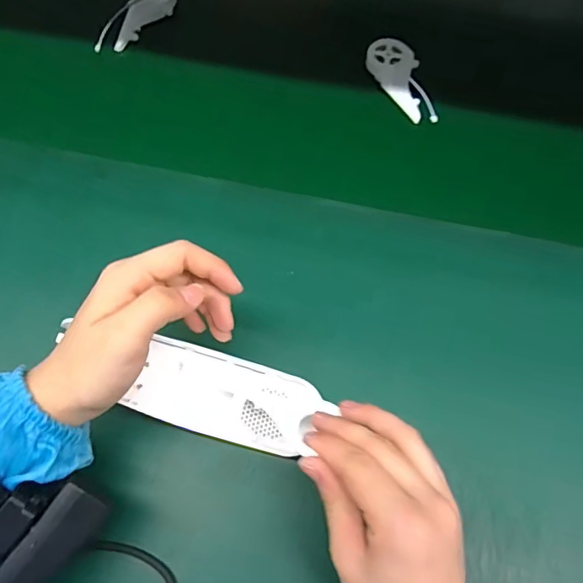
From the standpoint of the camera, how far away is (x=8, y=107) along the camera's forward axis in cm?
48.4

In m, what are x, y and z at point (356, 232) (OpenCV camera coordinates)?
(0.062, -0.056, 0.474)

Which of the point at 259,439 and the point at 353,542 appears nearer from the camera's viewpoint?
the point at 353,542

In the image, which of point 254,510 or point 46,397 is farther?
point 254,510

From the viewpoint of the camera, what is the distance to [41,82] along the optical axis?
49.1 centimetres

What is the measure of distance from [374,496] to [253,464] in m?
0.121

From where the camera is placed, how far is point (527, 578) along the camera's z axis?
1.042ft

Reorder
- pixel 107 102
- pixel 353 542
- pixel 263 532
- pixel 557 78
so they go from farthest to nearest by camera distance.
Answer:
pixel 557 78
pixel 107 102
pixel 263 532
pixel 353 542

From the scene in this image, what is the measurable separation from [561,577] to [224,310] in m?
0.276

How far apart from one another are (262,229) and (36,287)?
0.203 metres

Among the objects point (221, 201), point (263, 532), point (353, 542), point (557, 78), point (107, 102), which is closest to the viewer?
point (353, 542)

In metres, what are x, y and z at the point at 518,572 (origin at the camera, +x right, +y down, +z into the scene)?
(0.145, 0.180, 0.318)

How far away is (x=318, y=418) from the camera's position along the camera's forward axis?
29.5cm

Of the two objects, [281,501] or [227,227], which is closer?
[281,501]

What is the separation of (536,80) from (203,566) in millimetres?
1487

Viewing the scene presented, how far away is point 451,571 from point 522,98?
148.7cm

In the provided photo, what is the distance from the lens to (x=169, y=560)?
1.059ft

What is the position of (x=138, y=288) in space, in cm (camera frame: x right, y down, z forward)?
(-8.2, -0.2, 26.5)

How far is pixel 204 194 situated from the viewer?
17.44 inches

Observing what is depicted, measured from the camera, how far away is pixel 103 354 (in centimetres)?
24.7

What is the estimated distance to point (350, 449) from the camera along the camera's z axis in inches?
10.22

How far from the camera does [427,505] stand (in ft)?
0.791

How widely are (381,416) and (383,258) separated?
0.717ft
